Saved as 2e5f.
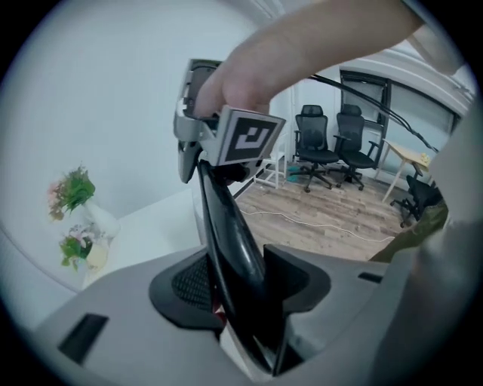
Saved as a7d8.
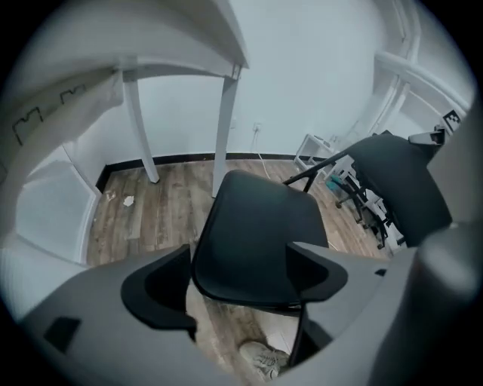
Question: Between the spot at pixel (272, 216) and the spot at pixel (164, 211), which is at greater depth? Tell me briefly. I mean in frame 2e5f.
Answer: The farther one is the spot at pixel (272, 216).

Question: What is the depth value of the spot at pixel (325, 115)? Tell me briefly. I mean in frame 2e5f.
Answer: About 1.405 metres from the camera.

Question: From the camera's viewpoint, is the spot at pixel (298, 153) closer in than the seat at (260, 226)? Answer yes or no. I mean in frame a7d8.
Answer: no

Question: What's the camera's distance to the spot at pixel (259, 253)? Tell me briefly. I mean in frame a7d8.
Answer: The camera is 0.230 metres from the spot at pixel (259, 253).

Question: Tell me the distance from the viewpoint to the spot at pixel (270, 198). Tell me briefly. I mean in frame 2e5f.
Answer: Roughly 1.476 metres from the viewpoint.

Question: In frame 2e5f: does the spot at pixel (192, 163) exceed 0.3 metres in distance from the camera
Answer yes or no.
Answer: no

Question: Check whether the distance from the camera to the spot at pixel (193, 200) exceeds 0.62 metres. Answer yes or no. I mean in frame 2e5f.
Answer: no

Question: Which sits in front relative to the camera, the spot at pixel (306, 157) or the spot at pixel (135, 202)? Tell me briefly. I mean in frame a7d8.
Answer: The spot at pixel (135, 202) is in front.

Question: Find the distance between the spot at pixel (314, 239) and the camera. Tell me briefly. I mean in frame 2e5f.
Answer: Close to 0.932 metres.

